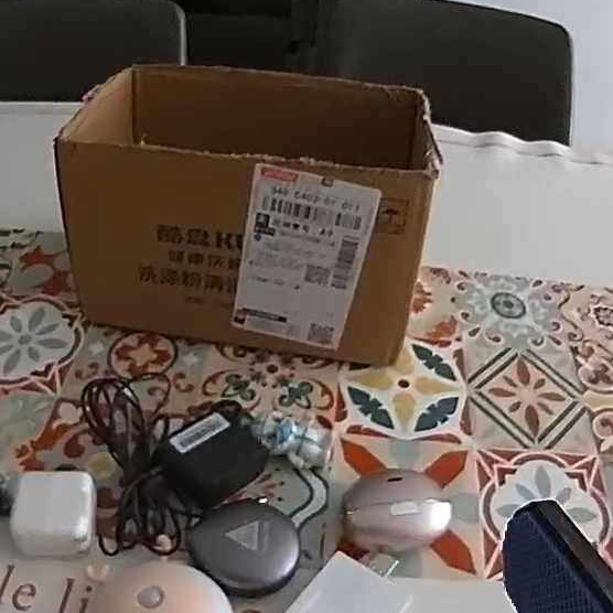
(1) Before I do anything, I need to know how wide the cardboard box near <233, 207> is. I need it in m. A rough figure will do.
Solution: About 0.23 m, judging by the image.
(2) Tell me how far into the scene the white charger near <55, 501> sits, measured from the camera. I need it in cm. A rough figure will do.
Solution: About 35 cm.
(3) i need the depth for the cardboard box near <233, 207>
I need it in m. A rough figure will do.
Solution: About 0.40 m from the camera.
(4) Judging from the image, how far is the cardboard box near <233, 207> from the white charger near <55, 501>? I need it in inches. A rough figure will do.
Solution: The distance is about 8 in.
